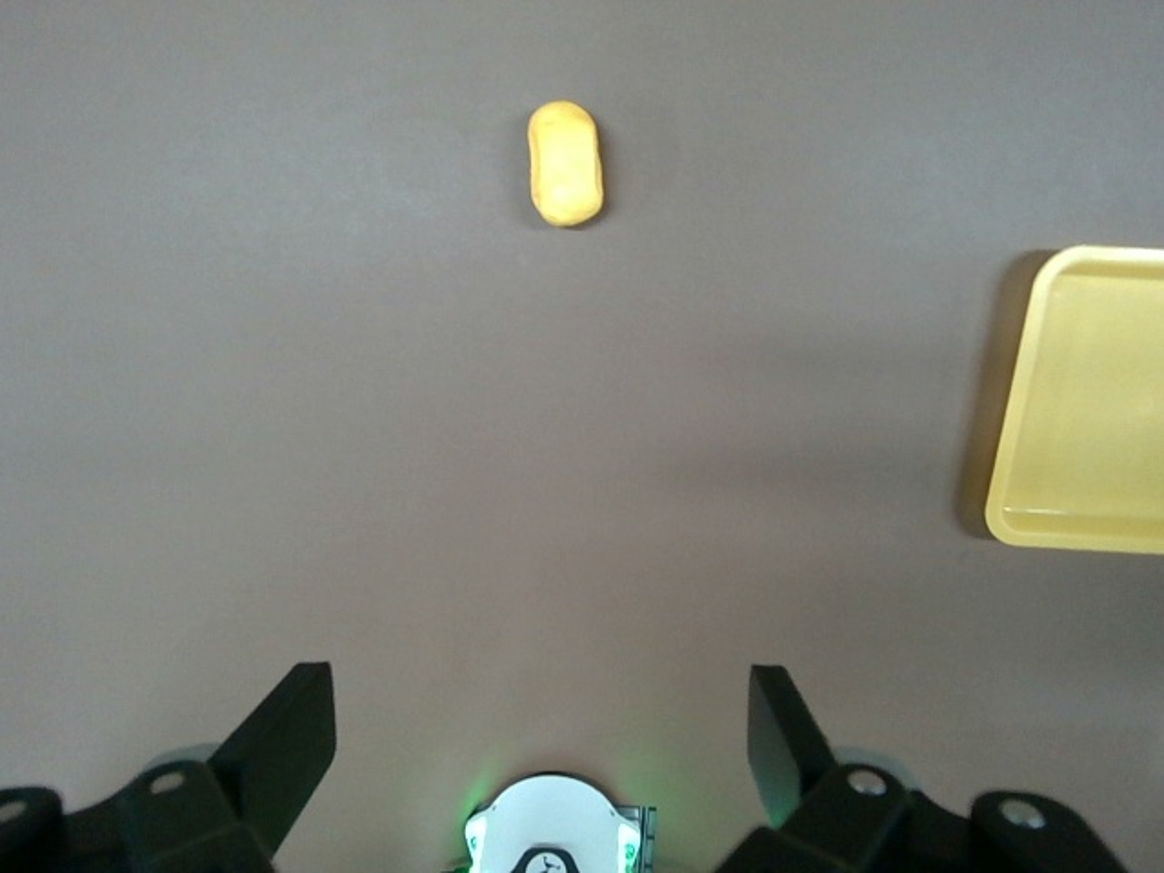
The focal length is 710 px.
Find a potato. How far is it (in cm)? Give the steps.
Position in the image: (564, 166)
Opposite edges: (564, 100), (569, 227)
Span in the image = √((569 - 564)² + (227 - 100)²) = 127 px
True span ≈ 9.2 cm
Distance from the camera = focal length · true span / span in the image = 710 · 9.2 / 127 = 51.4 cm
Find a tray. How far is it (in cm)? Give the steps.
Position in the image: (1004, 521)
Opposite edges: (1074, 248), (1074, 548)
Span in the image = 548 - 248 = 300 px
True span ≈ 26.4 cm
Distance from the camera = focal length · true span / span in the image = 710 · 26.4 / 300 = 62.5 cm
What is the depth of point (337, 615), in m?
0.69
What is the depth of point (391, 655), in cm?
69.4
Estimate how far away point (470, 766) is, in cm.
72.4
